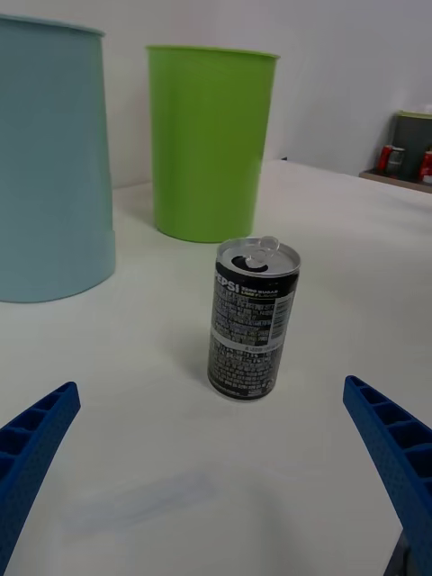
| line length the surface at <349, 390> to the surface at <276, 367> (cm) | 11 |
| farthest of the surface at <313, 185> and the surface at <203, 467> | surface at <313, 185> |
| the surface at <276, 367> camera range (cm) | 25 |
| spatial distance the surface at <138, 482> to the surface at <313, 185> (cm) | 73 |
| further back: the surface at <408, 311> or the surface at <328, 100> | surface at <328, 100> |
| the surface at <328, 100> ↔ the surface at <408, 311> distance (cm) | 93 |
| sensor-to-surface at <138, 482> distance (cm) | 19 |
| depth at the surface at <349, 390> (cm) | 14 |
